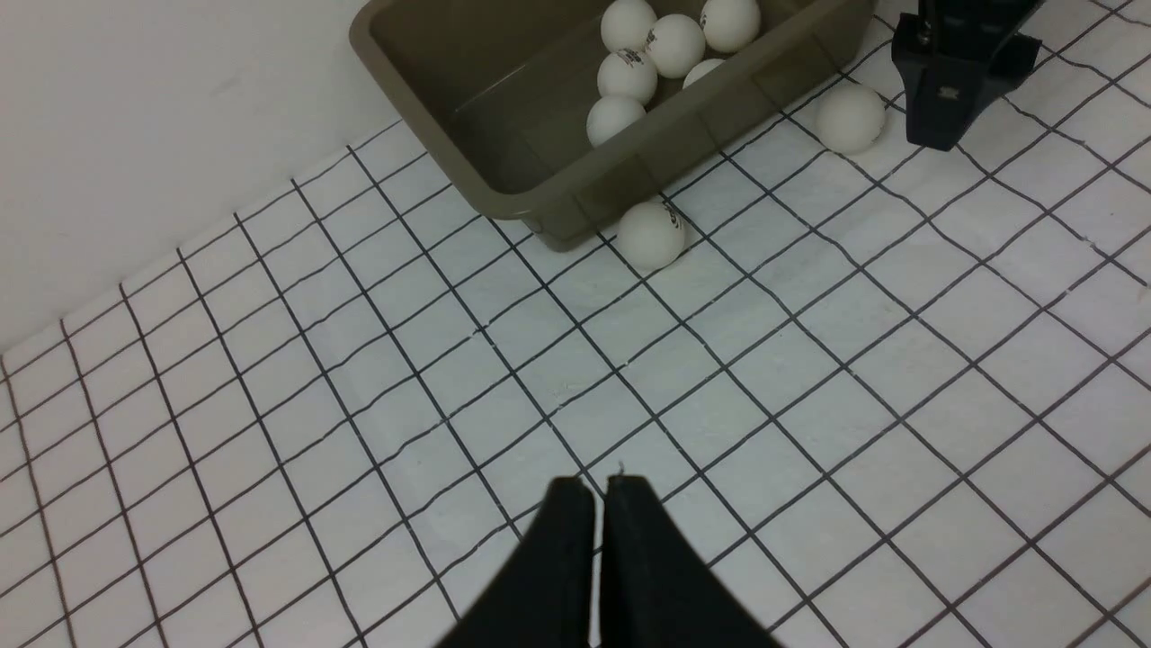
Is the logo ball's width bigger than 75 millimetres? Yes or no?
no

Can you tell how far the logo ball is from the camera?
Somewhere near 469 millimetres.

